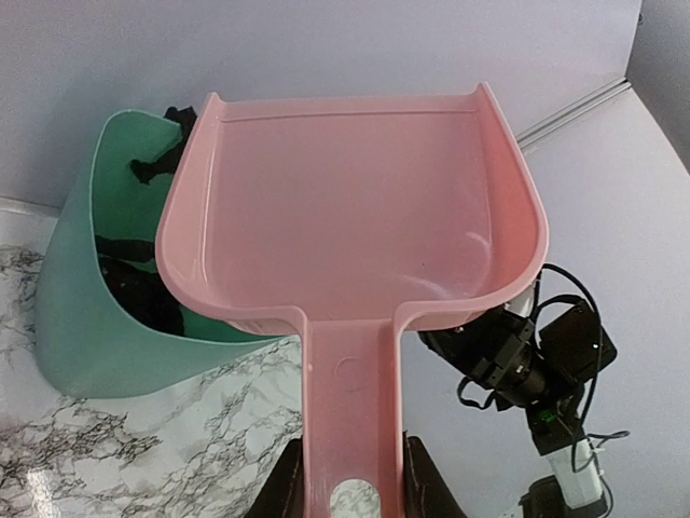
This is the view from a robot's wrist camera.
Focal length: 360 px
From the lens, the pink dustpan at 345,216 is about 15 centimetres away.
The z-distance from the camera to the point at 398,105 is 17 centimetres.
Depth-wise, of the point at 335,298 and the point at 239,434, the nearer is the point at 335,298.
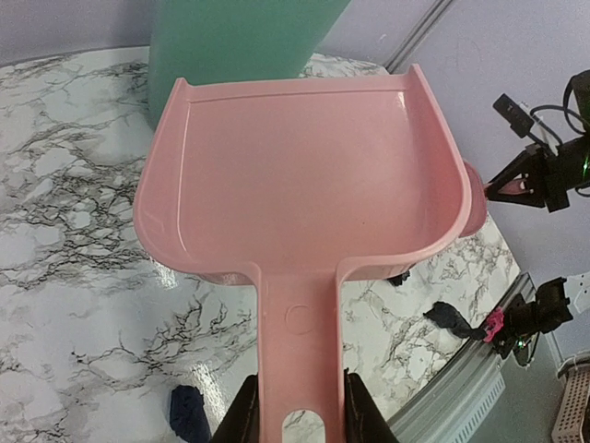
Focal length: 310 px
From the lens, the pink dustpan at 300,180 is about 14 centimetres away.
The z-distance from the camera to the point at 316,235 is 14 centimetres.
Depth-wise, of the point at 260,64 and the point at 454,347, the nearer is the point at 260,64.
